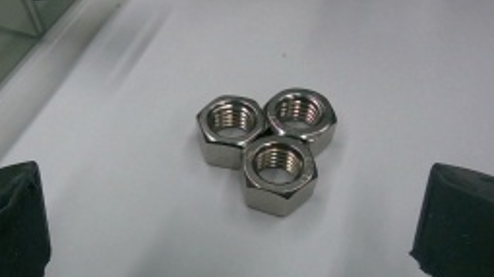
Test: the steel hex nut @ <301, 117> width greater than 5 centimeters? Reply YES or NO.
NO.
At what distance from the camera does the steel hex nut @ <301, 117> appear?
About 139 millimeters.
